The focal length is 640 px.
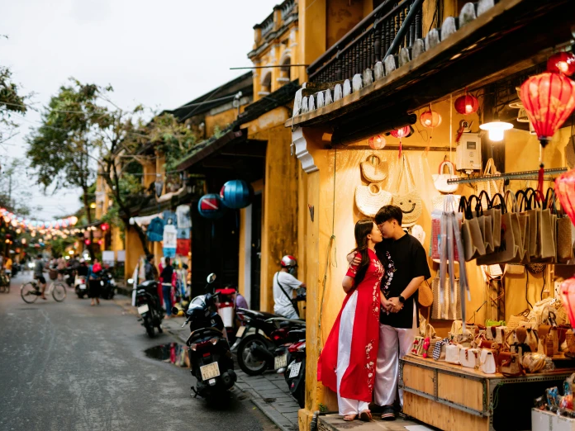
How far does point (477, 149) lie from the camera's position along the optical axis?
7469 millimetres

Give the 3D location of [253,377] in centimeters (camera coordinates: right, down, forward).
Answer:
(-60, 283, 1110)

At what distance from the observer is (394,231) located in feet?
22.4

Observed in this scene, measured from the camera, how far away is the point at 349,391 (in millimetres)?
6536

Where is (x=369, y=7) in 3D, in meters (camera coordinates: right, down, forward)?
(1.94, -4.93, 15.04)

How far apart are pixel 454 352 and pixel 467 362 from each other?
0.22 metres

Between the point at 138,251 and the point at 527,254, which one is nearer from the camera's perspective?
the point at 527,254

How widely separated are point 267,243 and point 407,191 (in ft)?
26.3

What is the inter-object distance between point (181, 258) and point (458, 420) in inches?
696

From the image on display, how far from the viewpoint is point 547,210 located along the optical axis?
18.2ft

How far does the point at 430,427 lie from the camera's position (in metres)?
6.37

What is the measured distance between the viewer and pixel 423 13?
7898mm

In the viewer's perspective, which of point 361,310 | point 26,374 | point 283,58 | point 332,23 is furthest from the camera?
point 283,58

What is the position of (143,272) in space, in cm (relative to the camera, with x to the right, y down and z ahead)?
(-541, 216, 2401)

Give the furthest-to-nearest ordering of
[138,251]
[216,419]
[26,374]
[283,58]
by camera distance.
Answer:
[138,251] → [283,58] → [26,374] → [216,419]

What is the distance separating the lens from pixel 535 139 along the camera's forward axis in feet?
25.4

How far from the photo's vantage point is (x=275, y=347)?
11.2 m

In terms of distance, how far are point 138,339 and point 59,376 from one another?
16.3 ft

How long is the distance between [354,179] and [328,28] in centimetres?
881

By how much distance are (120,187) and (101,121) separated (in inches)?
290

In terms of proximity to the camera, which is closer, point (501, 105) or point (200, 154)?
point (501, 105)

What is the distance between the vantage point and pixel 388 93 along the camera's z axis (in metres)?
5.65

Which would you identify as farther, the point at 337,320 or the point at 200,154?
the point at 200,154
